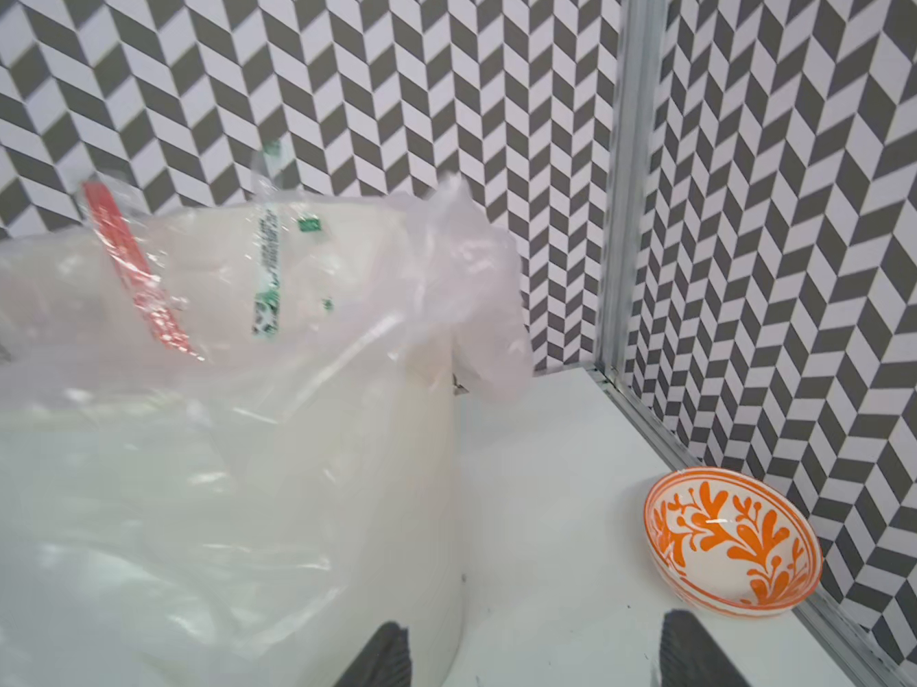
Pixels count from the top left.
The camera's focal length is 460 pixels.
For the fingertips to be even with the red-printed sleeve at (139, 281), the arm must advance 0.158 m.
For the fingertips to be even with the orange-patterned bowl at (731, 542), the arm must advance 0.219 m.
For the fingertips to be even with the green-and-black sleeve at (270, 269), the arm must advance 0.192 m.
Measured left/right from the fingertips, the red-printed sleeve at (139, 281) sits 0.181 m left.
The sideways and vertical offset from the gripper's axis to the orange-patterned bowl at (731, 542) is 0.183 m right and 0.191 m down.
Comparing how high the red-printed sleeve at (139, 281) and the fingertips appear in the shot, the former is higher.
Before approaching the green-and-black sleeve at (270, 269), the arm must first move 0.132 m left and 0.024 m up.
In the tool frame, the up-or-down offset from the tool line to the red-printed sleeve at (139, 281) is 0.027 m up.
